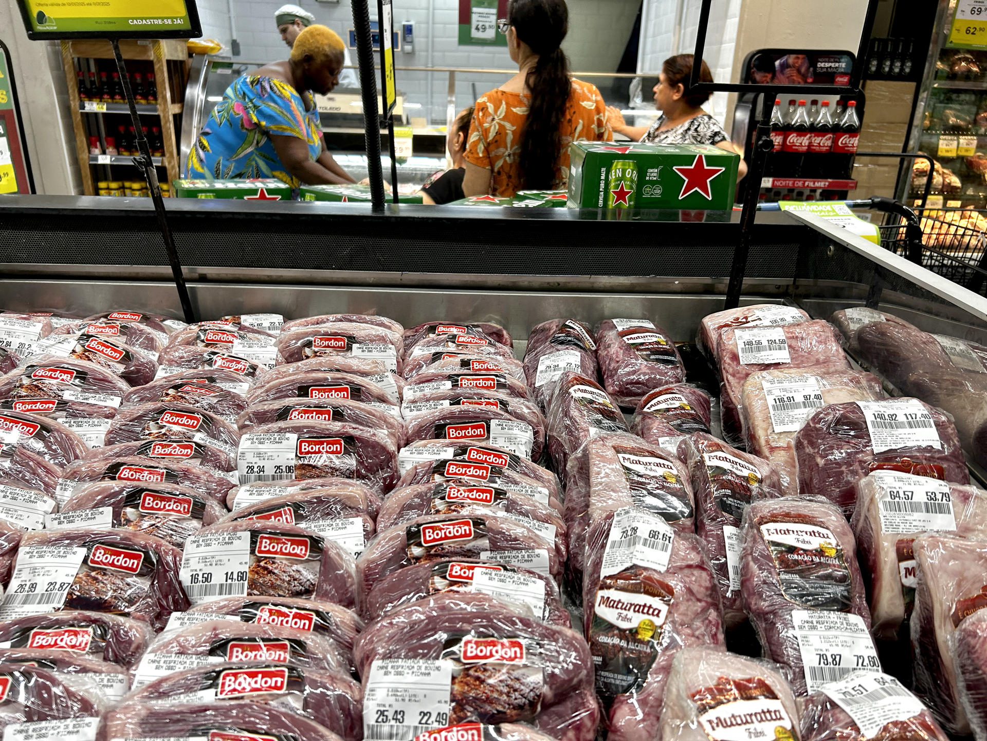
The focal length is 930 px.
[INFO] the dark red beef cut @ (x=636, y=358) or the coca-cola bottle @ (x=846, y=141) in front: dark red beef cut
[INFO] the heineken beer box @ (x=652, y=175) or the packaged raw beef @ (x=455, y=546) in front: packaged raw beef
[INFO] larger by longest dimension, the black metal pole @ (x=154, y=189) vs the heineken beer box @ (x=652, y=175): black metal pole
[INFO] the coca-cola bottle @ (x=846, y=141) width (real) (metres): 0.08
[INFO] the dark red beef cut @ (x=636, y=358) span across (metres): 0.15
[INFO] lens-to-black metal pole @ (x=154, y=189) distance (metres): 1.67
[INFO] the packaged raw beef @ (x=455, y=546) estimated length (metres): 0.24
